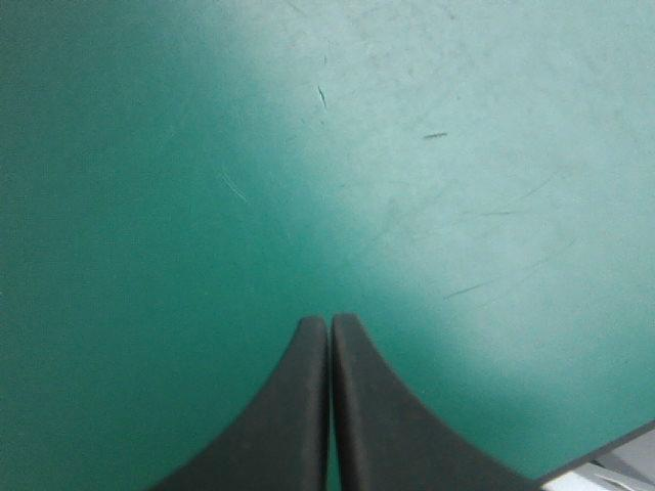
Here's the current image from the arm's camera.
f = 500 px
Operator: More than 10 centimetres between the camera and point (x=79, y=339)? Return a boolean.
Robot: True
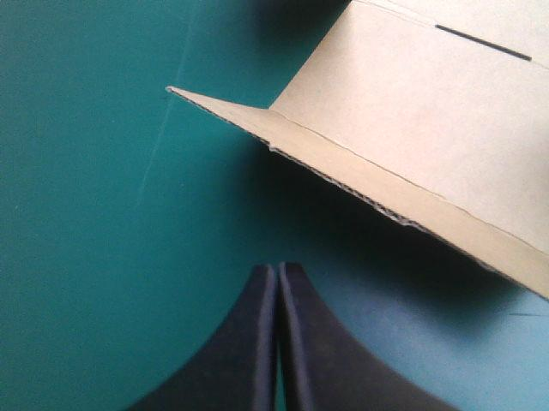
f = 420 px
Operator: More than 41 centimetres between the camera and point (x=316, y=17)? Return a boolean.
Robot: False
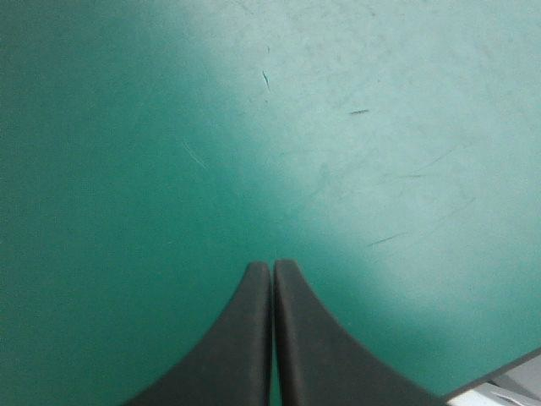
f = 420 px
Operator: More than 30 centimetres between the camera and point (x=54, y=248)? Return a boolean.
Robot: False
